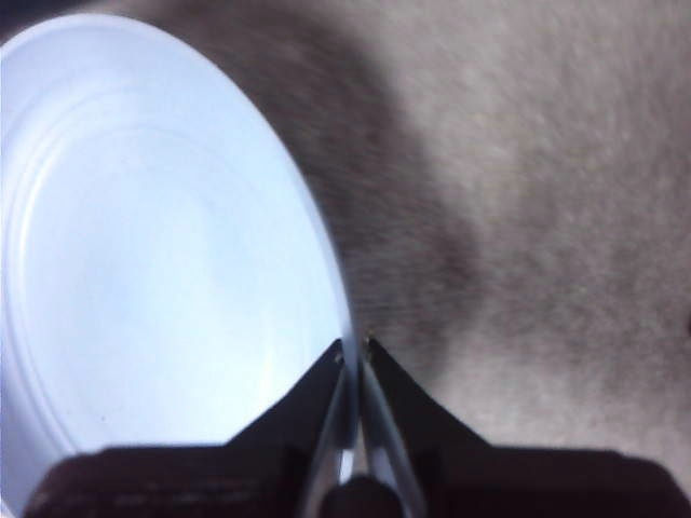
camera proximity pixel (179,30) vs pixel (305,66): pixel (305,66)
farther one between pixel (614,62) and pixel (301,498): pixel (614,62)
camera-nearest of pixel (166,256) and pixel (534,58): pixel (534,58)
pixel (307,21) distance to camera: 0.15 m
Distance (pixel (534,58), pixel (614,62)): 0.02 m
